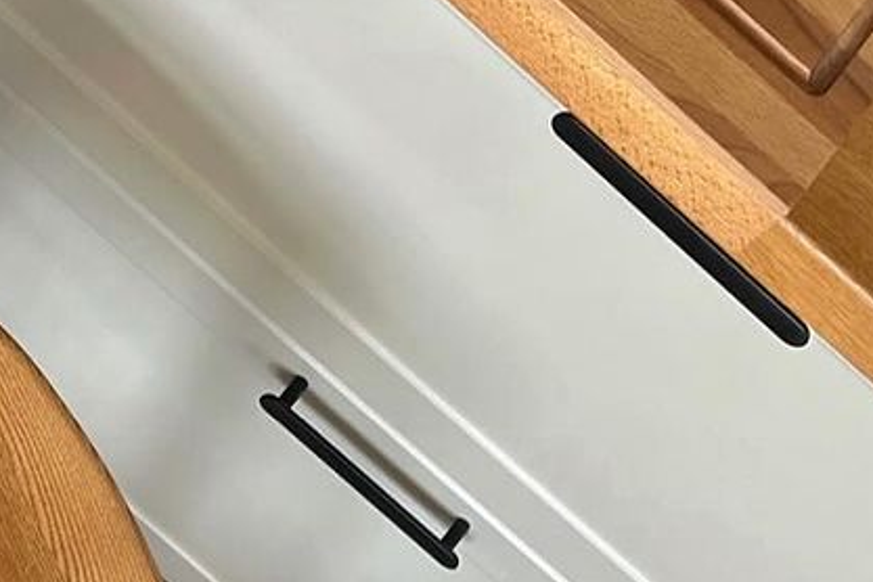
The camera sees the black cabinet handle at (683, 231) at a depth of 1.5 m.
